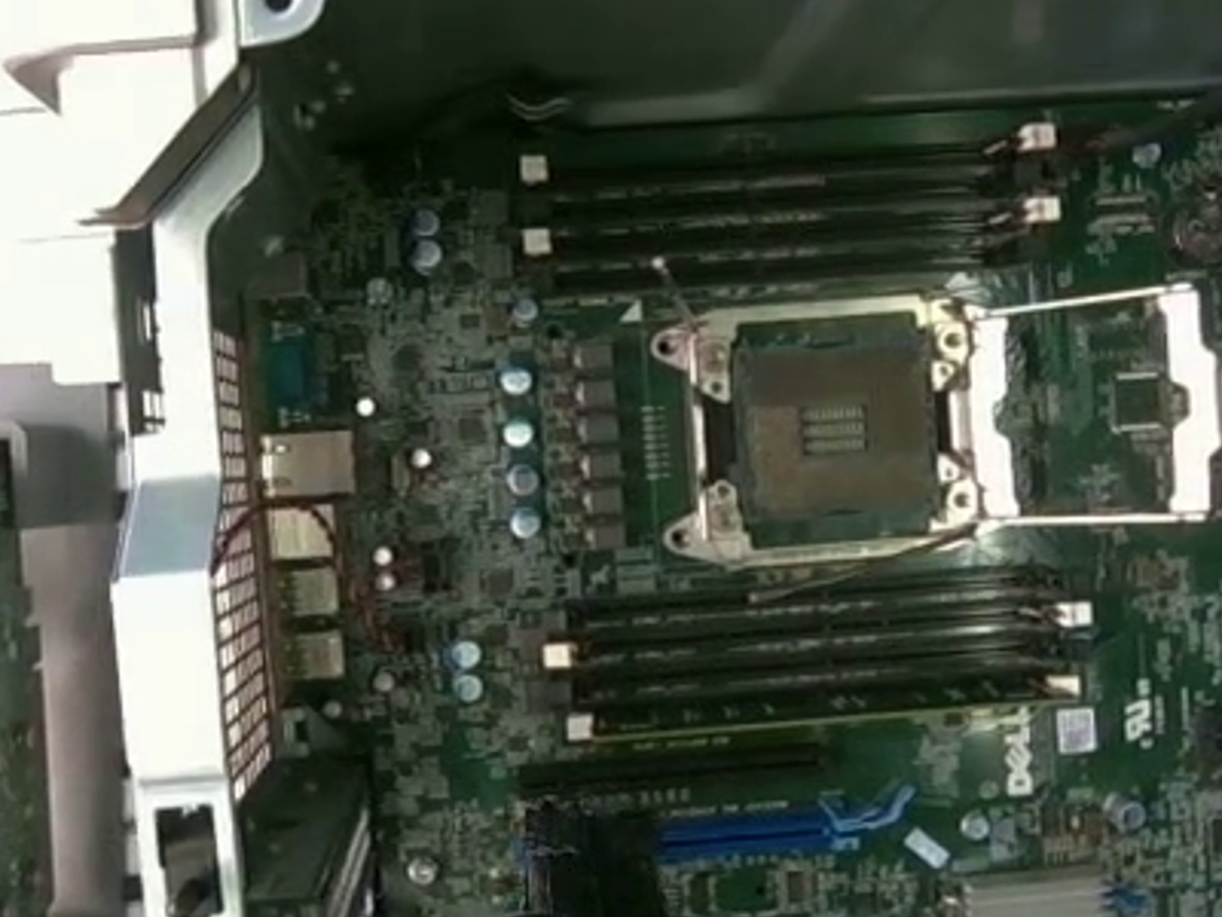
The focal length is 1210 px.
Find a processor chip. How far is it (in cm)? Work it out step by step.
Pixel: (835, 420)
Edges: (737, 436), (932, 422)
Apparent size = sqrt((932 - 737)**2 + (436 - 422)**2) = 196 px
Actual size ~ 5.7 cm
Distance = focal length * actual size / apparent size = 1210 * 5.7 / 196 = 35.2 cm
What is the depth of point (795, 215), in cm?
34.8
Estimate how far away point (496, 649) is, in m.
0.35
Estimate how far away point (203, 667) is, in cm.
20.1
